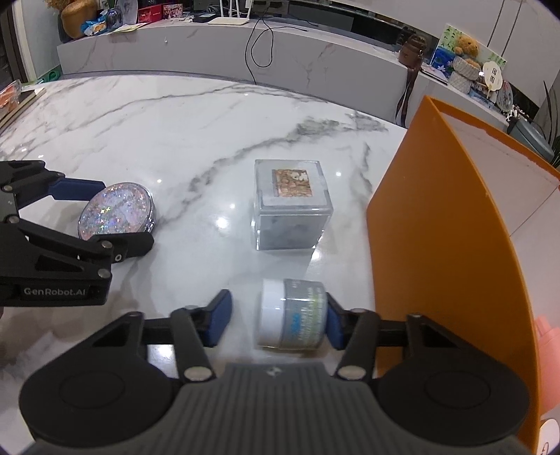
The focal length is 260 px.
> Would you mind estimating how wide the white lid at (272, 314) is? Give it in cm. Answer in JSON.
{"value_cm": 1.2}
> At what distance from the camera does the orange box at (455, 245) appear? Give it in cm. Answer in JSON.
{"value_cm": 9.5}
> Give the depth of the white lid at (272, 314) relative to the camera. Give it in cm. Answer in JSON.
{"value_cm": 12.5}
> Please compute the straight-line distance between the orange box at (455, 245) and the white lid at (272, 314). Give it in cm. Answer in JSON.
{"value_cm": 9.2}
